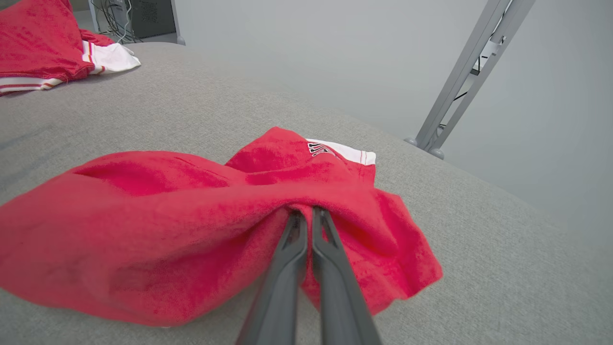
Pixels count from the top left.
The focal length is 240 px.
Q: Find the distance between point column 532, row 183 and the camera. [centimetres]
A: 51.9
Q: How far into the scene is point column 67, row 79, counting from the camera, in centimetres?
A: 30.7
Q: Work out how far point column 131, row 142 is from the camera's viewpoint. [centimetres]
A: 24.2
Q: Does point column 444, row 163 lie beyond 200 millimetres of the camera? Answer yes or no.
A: Yes.
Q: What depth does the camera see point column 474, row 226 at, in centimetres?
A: 24.2
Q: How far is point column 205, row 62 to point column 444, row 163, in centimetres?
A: 46.4
